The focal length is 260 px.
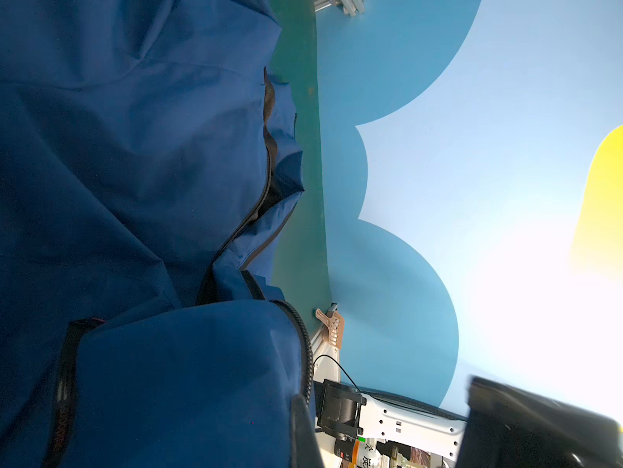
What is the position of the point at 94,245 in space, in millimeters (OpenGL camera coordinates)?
(-164, -8, -182)

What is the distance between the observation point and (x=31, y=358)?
0.502ft

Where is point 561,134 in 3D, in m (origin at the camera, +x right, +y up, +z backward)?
(0.414, 0.153, -0.491)

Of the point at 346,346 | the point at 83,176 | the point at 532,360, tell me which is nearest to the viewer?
the point at 83,176

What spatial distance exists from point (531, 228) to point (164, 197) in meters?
0.630

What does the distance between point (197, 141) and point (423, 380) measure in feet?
2.576

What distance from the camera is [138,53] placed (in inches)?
6.90

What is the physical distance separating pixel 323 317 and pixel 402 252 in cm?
24.5

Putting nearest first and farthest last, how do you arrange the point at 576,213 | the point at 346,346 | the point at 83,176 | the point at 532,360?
the point at 83,176 < the point at 576,213 < the point at 532,360 < the point at 346,346

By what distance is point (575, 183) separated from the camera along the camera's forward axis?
50.0cm

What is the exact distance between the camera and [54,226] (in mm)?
155

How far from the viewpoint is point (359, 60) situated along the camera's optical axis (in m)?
0.588

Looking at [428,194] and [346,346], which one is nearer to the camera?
[428,194]

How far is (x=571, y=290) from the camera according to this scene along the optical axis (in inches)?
21.21

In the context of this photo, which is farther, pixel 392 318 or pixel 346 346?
pixel 346 346

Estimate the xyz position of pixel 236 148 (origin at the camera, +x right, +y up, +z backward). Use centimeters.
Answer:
(-7.7, 7.9, -26.2)

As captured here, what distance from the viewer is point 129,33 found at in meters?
0.172

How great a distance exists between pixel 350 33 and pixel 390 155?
0.249 m

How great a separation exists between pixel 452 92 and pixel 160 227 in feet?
1.848

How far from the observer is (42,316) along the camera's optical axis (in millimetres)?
162

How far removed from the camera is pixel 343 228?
701 millimetres

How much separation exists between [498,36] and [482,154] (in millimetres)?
176

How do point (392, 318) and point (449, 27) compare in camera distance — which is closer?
point (449, 27)
